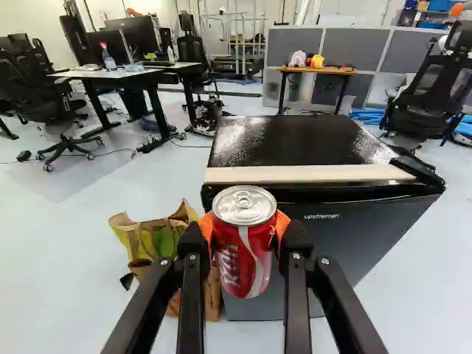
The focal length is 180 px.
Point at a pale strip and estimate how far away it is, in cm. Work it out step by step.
Location: (310, 174)
Edge pixels: (203, 176), (407, 173)
Apparent span = √((407 − 203)² + (176 − 173)²) = 204 px
True span ≈ 42.3 cm
Depth = focal length × true span ÷ apparent span = 180 × 42.3 ÷ 204 = 37.3 cm
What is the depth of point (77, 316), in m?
0.824
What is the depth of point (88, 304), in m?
0.864
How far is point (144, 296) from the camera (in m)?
0.100
